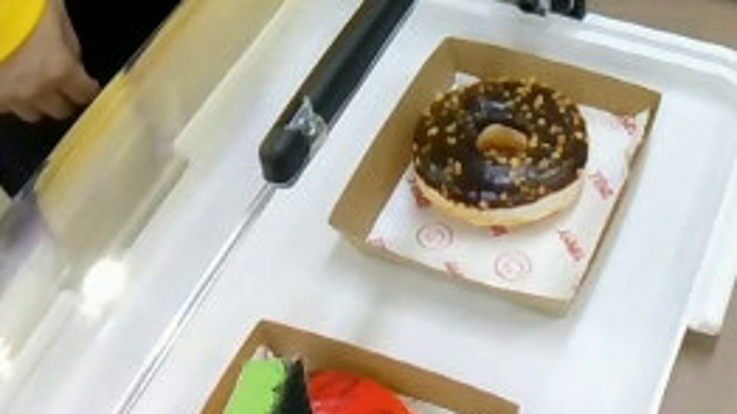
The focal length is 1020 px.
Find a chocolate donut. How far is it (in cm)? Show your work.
Position in the image: (496, 145)
Endpoints: (414, 153), (586, 153)
Apparent size = 586 - 414 = 172 px
Physical size ~ 8.9 cm
Depth = focal length * physical size / apparent size = 1020 * 8.9 / 172 = 52.8 cm
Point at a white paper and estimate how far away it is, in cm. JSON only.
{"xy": [541, 263], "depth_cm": 50.4}
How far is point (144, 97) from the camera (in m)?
0.540
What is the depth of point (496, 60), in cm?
57.6
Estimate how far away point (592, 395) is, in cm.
45.3
